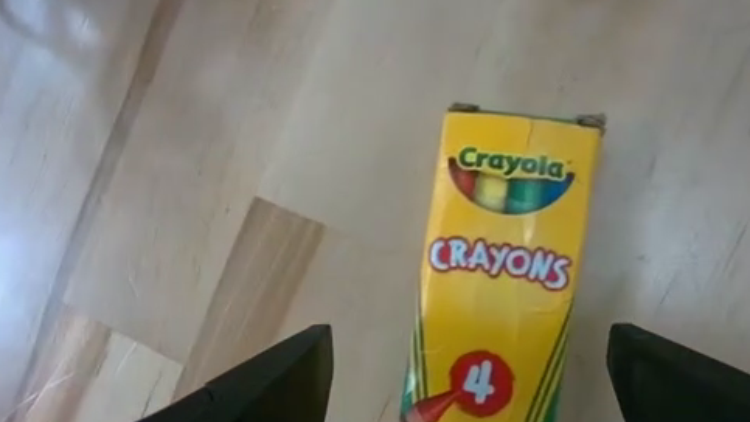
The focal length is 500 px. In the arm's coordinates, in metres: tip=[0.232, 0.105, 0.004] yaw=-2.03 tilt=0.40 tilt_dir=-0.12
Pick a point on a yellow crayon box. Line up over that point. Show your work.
Yellow crayon box: at (502, 304)
Going straight down, the gripper lands at: (475, 339)
Error right in the image ≈ 0.006 m
Error up in the image ≈ 0.008 m
Image right, in the arm's axes = (cos(yaw), sin(yaw)) = (cos(-2.03), sin(-2.03)) = (-0.443, -0.896)
Image up, in the arm's axes = (-sin(yaw), cos(yaw)) = (0.896, -0.443)
Move = error right · image right + error up · image up = 0.006 · (-0.443, -0.896) + 0.008 · (0.896, -0.443) = (0.005, -0.009) m
Goal = tip + move = (0.232, 0.105) + (0.005, -0.009) = (0.237, 0.096) m
Length of the move = √(0.005² + (-0.009)²) = 0.010 m
Lined up already (within 0.02 m)? 0.010 < 0.02, so yes
